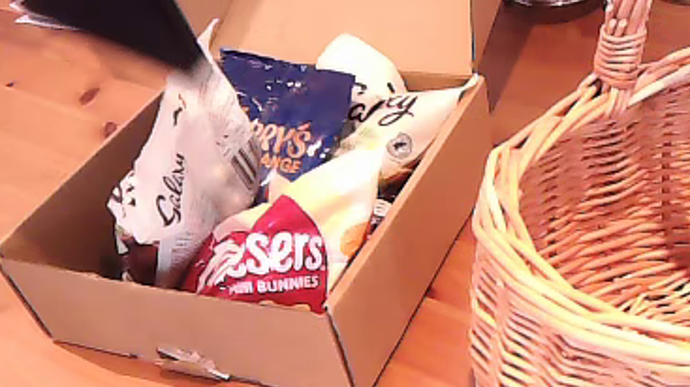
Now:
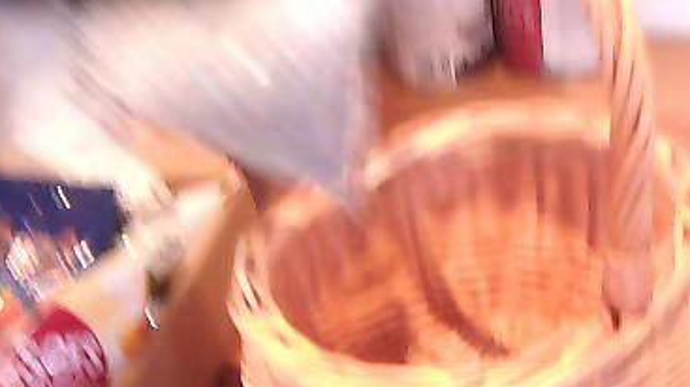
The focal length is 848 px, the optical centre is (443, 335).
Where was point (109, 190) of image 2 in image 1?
[346, 81]
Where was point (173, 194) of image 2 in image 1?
[411, 93]
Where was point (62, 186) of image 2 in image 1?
[298, 69]
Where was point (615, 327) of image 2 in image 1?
out of view
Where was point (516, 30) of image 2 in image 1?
out of view
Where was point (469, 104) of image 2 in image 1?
out of view
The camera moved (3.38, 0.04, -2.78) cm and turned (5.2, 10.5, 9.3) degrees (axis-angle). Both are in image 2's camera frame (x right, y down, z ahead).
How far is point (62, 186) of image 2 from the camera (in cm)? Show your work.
Same point in image 1: (298, 69)
Lens distortion: small
With the camera's turn undone = (298, 69) rotated by (-5.2, -10.5, -9.3) degrees = (100, 180)
Parallax in x = 100 - 62 = 38 px
Pixels from centre = 100 - 443 = -343 px
Depth = (focal length × move right - pixels from centre × move ahead) / parallax = (848 × 3.38 - (-343) × (-2.78)) / 38 = (2866.24 - 953.54) / 38 = 1912.7 / 38 = 50.3 cm
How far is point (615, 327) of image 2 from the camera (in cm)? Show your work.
Same point in image 1: out of view, so can't triangulate
Depth ≈ 30.5 cm
